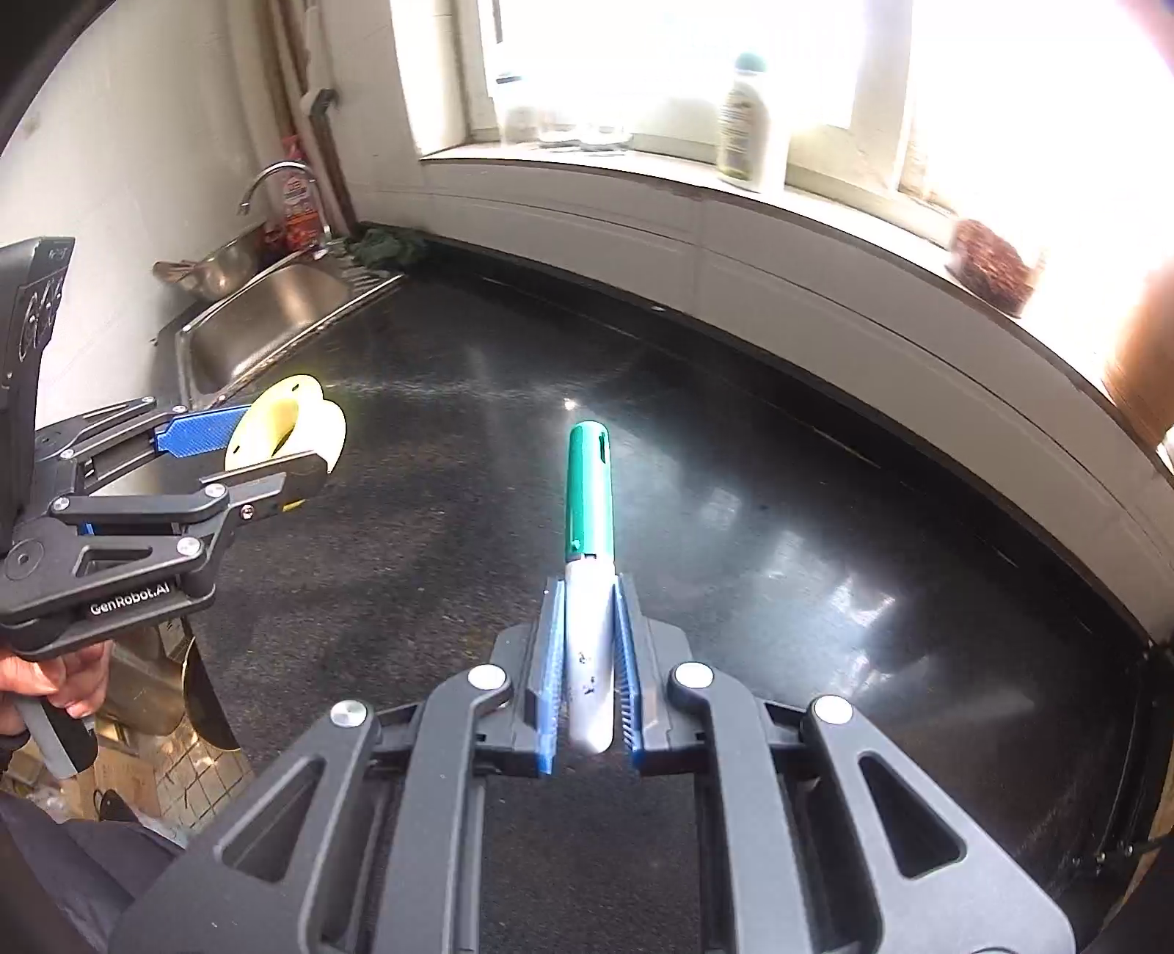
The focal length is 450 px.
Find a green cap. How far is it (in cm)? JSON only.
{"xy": [588, 455], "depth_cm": 14.1}
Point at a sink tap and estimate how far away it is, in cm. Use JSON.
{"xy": [287, 164], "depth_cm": 48.2}
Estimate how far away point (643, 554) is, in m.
0.30
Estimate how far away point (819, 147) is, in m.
0.27
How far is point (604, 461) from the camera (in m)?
0.14
